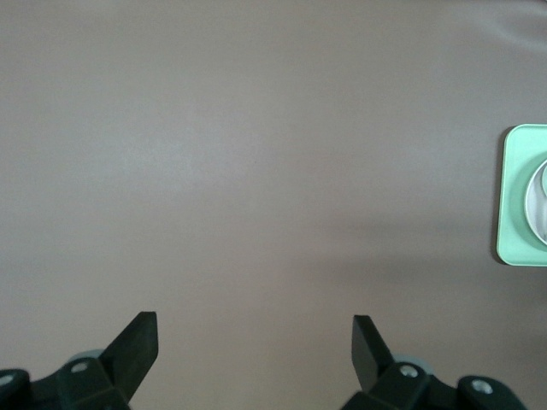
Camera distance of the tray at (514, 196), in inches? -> 24.4 inches
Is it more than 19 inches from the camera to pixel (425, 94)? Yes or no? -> yes
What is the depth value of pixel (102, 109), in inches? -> 24.6 inches
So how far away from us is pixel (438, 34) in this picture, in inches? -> 24.0 inches
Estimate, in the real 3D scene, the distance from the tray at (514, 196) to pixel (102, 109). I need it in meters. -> 0.797 meters
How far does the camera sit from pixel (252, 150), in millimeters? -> 627 millimeters
